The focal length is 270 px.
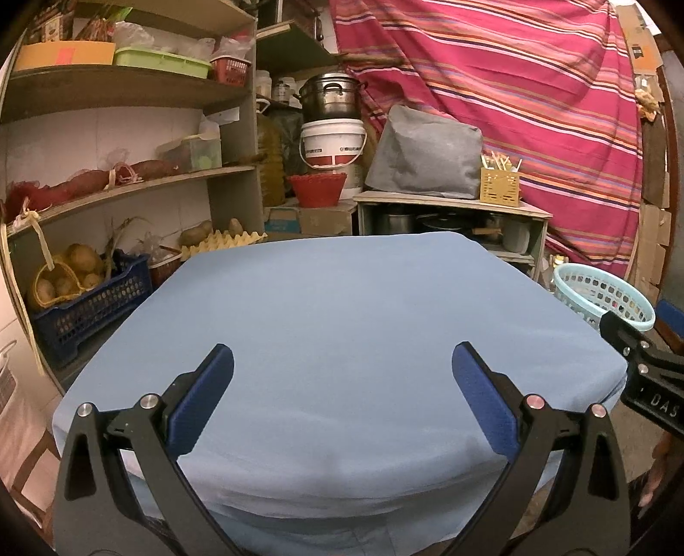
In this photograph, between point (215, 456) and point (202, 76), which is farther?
point (202, 76)

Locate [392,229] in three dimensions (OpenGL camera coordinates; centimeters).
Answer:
(20.5, 19.7, -105.3)

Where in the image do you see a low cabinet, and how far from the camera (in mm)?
(449, 221), 980 mm

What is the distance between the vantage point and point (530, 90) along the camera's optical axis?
0.80 metres

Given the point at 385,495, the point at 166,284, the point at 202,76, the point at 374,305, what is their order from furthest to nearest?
the point at 202,76
the point at 166,284
the point at 374,305
the point at 385,495

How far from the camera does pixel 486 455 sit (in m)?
0.15

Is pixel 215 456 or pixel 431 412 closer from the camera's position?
pixel 215 456

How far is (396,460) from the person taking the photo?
0.518 feet

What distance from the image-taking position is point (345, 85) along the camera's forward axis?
0.93 m

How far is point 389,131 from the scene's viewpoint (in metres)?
0.96

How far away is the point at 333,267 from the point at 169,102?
2.662 feet

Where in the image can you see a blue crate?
(86,311)

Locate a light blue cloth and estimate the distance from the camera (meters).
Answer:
(341, 324), 0.328 meters

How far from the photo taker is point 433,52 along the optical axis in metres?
0.86

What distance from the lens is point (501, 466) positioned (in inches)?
5.55

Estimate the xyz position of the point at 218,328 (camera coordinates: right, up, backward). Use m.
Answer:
(-0.164, -0.068, -0.323)

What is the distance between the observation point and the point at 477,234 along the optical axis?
1.00m

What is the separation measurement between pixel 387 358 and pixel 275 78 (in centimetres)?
149.5

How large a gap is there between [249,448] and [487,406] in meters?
0.18

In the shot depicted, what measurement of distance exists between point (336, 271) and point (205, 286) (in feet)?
0.81
